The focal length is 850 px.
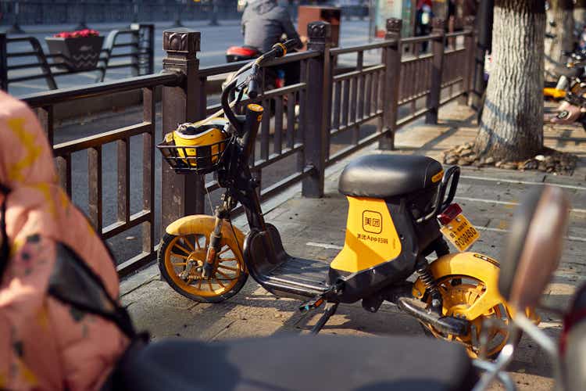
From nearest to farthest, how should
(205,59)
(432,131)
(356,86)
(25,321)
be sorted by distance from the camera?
(25,321)
(356,86)
(432,131)
(205,59)

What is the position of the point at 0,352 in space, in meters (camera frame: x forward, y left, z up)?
(1.84, 0.63, -0.34)

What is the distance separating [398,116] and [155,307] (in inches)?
353

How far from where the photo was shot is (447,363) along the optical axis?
187 centimetres

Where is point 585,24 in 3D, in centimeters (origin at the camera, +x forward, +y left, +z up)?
(1784, -611, 357)

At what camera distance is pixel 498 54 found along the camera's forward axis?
916 cm

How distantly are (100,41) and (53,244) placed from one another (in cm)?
1238

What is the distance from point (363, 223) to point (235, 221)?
99.2 inches

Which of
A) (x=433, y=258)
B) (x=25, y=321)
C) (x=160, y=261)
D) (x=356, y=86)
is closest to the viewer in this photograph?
(x=25, y=321)

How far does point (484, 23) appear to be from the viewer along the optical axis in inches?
421

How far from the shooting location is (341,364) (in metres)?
1.89

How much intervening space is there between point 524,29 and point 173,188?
17.1ft

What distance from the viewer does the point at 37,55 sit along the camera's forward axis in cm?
1220

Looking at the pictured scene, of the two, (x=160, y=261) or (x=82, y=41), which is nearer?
(x=160, y=261)

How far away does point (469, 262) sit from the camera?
396 cm

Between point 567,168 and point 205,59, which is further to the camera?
point 205,59

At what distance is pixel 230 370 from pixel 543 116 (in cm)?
829

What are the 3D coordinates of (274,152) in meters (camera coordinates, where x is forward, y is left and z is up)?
(6.75, 0.15, 0.34)

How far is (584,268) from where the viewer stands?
218 inches

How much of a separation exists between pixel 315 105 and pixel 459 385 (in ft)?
17.9

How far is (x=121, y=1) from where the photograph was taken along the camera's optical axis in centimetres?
4041

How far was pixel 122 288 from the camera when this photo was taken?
5.01 meters

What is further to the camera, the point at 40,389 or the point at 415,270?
the point at 415,270
